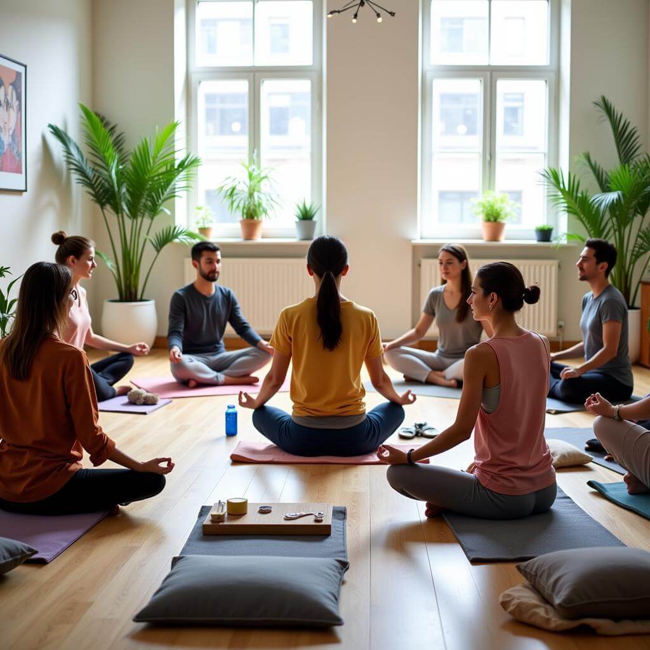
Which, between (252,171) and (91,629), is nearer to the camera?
(91,629)

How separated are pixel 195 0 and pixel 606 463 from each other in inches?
227

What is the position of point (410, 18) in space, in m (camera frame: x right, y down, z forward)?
(0.72, -2.59, 6.94)

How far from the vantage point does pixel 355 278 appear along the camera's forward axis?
7.20m

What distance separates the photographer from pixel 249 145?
757 centimetres

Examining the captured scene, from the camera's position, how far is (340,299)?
3598 millimetres

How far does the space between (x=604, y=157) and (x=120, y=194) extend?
161 inches

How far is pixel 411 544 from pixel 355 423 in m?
1.04

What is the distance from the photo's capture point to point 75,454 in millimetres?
2814

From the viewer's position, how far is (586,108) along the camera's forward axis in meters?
7.02

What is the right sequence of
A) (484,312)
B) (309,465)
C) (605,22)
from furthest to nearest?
1. (605,22)
2. (309,465)
3. (484,312)

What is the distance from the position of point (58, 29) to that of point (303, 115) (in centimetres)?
222

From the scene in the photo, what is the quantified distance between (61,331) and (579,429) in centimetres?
275

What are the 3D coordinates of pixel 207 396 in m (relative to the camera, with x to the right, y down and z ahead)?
(-0.74, 0.45, 5.21)

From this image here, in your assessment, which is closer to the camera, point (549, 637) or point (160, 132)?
point (549, 637)

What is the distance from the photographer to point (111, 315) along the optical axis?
6.86 m

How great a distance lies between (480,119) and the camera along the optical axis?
7.40 m

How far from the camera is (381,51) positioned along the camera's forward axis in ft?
23.0

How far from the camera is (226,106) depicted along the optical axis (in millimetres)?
7582

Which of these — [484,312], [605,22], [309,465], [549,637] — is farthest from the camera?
[605,22]

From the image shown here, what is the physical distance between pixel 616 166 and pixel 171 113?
3.87 metres

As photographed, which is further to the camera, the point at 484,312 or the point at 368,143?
the point at 368,143

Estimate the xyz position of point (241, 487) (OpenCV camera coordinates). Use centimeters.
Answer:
(-34, 65, 331)
